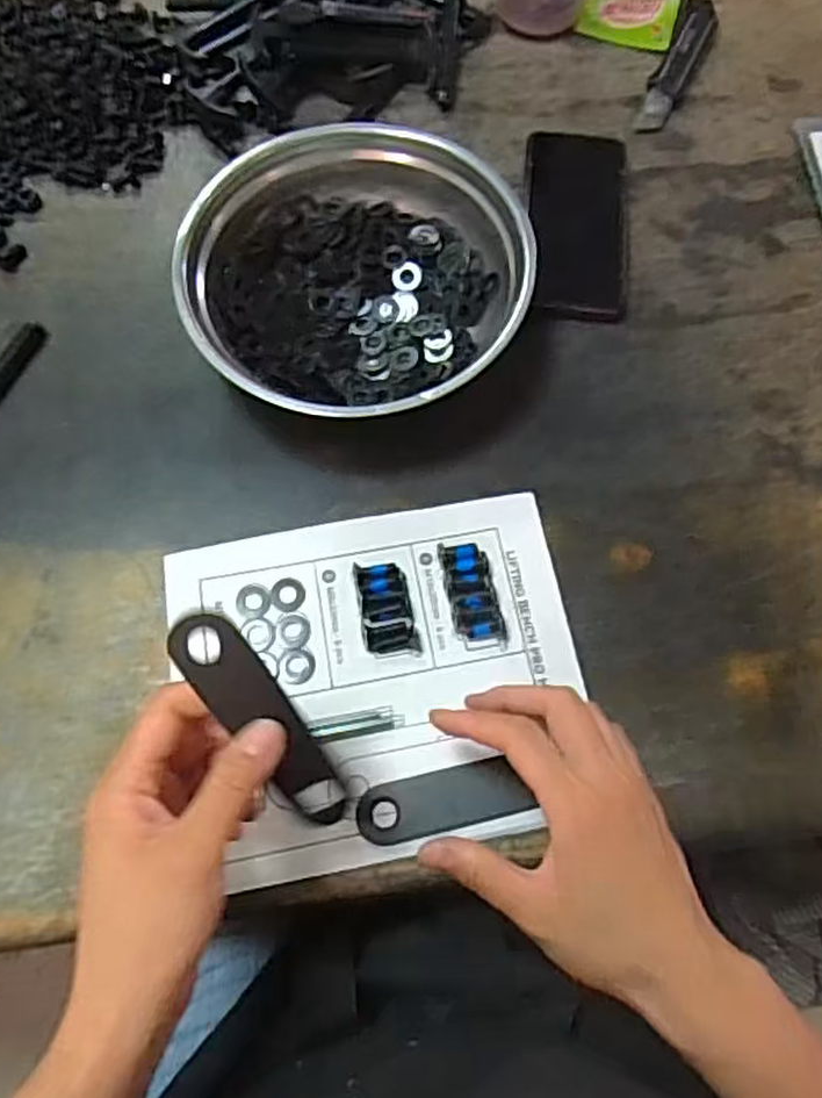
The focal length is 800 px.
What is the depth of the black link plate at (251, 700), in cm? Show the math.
Opposite edges: (181, 616), (341, 818)
Physical size ≈ 10.9 cm
Size in the image = √((341 - 181)² + (818 - 616)²) = 258 px
Depth = focal length × physical size / size in the image = 800 × 10.9 / 258 = 33.8 cm
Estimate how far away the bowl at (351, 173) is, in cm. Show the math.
Opposite edges: (170, 271), (536, 271)
Physical size ≈ 23.8 cm
Size in the image = 536 - 170 = 366 px
Depth = focal length × physical size / size in the image = 800 × 23.8 / 366 = 52.0 cm
